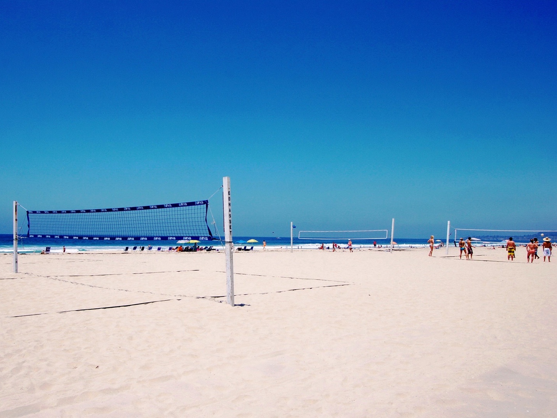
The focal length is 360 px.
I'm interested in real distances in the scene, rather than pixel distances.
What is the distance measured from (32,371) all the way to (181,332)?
59.4 inches

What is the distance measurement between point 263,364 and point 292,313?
6.42 ft

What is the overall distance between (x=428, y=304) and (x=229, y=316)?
321 centimetres

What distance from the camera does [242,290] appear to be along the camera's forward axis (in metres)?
7.24

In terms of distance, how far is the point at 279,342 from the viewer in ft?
13.0

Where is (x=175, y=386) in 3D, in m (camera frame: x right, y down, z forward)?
(-0.82, 1.41, 2.87)

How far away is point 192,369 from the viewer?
10.5 ft

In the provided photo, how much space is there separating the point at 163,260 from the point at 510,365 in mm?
15419

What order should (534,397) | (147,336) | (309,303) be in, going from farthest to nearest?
(309,303)
(147,336)
(534,397)

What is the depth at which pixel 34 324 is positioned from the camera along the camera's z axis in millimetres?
4557

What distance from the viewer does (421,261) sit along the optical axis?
51.9 ft

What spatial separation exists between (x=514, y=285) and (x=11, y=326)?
9.43 m

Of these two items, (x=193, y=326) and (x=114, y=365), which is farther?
(x=193, y=326)

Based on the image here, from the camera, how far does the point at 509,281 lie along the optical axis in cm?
888

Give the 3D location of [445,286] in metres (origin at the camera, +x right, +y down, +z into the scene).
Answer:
(3.69, 1.71, 7.89)

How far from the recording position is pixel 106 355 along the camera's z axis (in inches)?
139

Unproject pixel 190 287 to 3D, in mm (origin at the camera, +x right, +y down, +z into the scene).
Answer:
(-1835, 1644, 7549)

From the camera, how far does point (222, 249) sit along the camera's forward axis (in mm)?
34995

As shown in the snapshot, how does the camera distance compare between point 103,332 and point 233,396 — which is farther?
point 103,332

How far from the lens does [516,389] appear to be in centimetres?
277

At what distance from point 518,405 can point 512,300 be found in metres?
4.47

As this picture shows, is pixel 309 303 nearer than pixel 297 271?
Yes

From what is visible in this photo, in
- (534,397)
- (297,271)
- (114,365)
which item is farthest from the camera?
(297,271)
